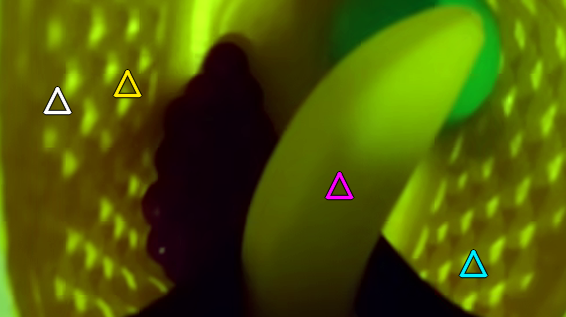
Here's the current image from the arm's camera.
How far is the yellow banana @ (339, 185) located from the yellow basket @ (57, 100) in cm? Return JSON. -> {"estimate_cm": 8.0}
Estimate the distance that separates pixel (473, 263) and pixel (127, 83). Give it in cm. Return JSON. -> {"estimate_cm": 15.9}
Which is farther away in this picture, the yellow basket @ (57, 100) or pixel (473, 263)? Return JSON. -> {"estimate": "pixel (473, 263)"}
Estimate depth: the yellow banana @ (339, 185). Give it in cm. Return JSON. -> {"estimate_cm": 8.9}
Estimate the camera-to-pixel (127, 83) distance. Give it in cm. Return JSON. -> {"estimate_cm": 14.8}
